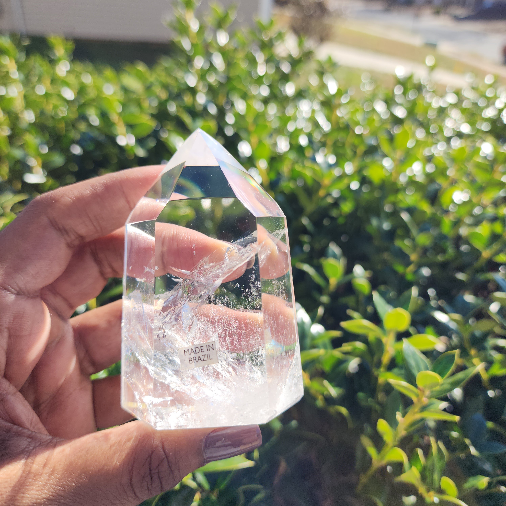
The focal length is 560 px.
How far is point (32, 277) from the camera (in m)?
0.20
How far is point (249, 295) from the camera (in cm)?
17.6
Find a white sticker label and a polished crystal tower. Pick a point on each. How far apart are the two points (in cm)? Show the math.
White sticker label: pixel (198, 355), depth ~ 17.6 cm
Polished crystal tower: pixel (208, 297), depth ~ 17.9 cm
Gap in the image plane ~ 1.8 cm
Depth gap = 17.9 - 17.6 = 0.3 cm
Distance = sqrt(gap in the image plane**2 + depth gap**2) = sqrt(1.8**2 + 0.3**2) = 1.8 cm
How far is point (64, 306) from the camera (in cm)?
22.5
